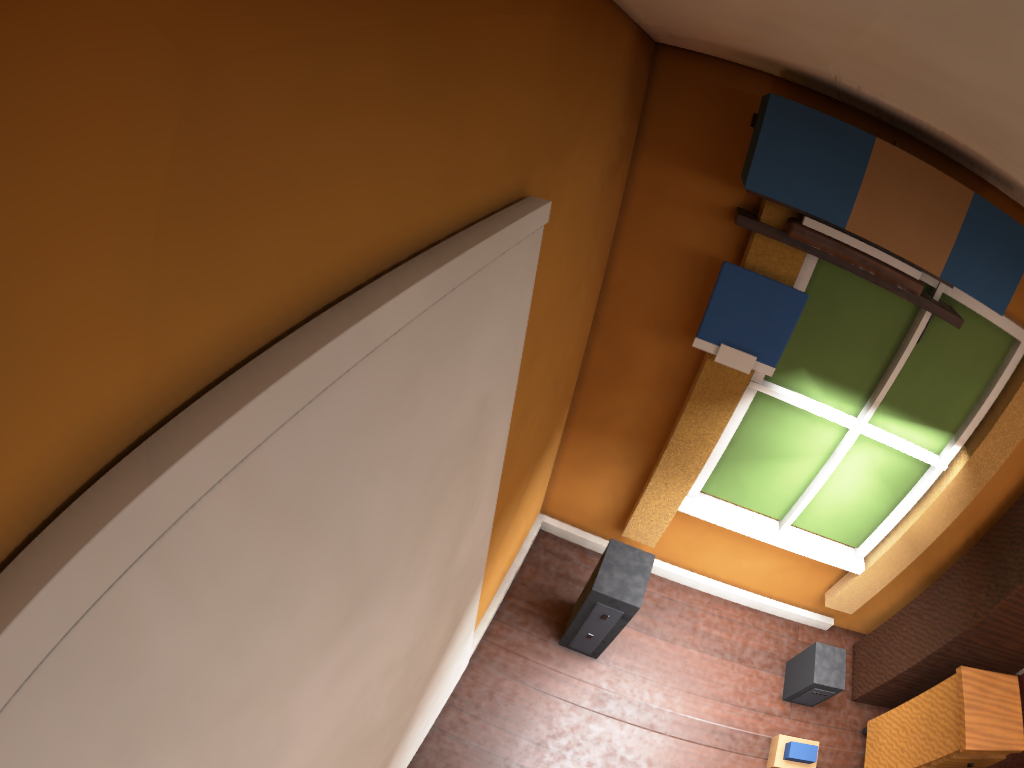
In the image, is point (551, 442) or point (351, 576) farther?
point (551, 442)

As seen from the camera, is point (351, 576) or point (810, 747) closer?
point (351, 576)

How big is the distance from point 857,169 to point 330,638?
155.2 cm

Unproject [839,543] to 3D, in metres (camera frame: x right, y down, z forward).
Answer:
(1.814, 0.883, 2.057)

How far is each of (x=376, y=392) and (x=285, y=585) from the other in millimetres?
217

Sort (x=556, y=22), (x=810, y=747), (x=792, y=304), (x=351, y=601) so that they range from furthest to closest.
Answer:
(x=810, y=747)
(x=792, y=304)
(x=556, y=22)
(x=351, y=601)

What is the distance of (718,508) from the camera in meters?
2.208

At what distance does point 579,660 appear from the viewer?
2.211 m

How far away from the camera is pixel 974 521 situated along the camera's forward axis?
1.582 meters

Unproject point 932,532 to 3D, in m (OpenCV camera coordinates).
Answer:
(2.121, 0.749, 1.609)

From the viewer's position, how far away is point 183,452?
0.246m

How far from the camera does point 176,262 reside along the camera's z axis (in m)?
0.241

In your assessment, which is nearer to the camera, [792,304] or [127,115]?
[127,115]

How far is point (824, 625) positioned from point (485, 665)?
222.2 centimetres

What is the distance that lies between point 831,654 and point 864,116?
266.6 centimetres

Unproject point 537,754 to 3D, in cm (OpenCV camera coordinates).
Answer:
(12.3, 179.3, 177.7)

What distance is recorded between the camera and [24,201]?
129 millimetres

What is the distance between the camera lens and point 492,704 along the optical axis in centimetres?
197.1

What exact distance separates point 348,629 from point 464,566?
587 mm

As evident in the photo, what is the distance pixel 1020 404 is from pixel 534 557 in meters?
2.730

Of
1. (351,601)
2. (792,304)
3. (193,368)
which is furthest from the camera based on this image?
(792,304)

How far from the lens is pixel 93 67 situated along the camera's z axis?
13.1cm

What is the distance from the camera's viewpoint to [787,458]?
6.350 feet
